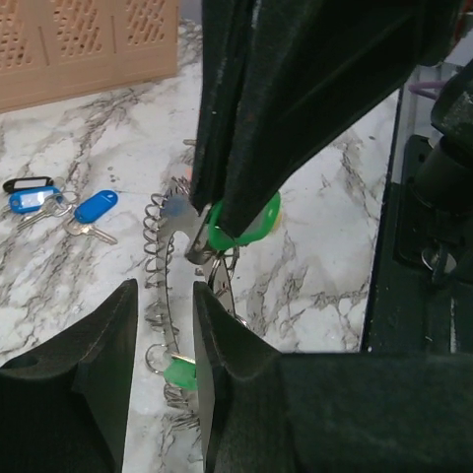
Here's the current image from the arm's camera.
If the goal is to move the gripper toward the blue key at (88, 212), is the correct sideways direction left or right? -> Left
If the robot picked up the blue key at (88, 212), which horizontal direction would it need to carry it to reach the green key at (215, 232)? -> Right
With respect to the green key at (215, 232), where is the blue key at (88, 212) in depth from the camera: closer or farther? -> Farther
